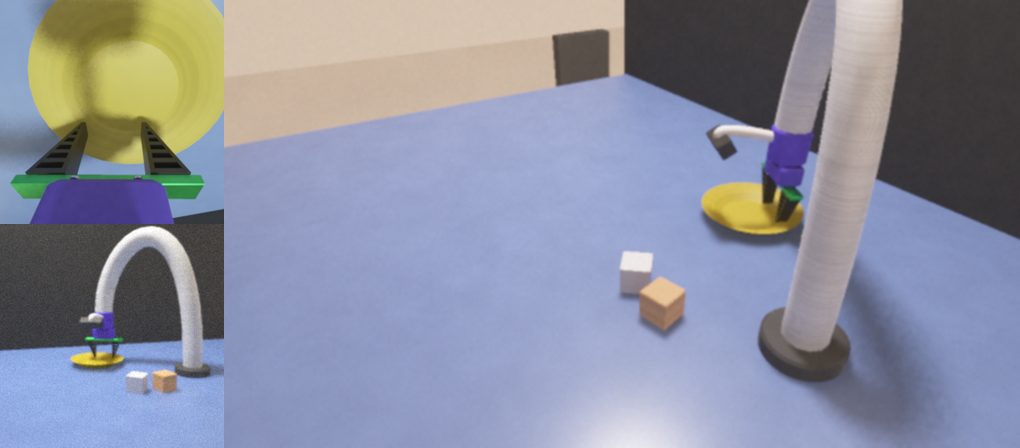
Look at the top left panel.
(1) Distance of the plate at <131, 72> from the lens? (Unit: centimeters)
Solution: 10.9 centimeters
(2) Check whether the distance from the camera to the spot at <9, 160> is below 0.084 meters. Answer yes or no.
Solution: no
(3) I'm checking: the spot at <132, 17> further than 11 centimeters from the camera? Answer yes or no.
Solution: no
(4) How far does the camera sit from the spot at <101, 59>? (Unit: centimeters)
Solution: 10.6 centimeters
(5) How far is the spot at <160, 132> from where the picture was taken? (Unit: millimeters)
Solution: 134 millimeters
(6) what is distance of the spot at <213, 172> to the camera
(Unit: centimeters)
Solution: 17.5 centimeters
